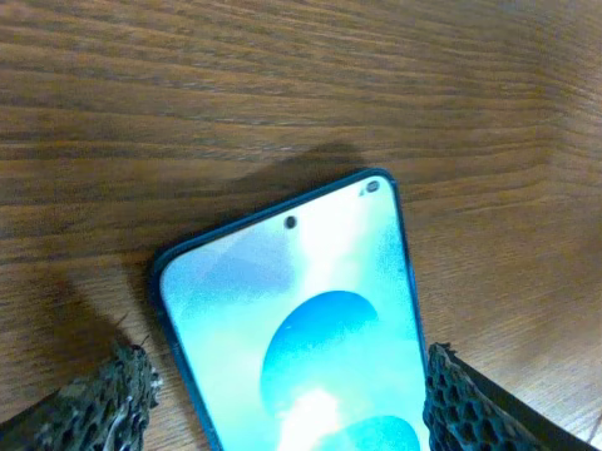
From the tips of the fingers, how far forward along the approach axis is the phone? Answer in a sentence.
For the fingertips to be even with the phone, the arm must advance 1.6 centimetres.
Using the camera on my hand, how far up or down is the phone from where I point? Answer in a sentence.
The up/down offset of the phone from the tool axis, in the gripper frame, is 0.9 centimetres up.
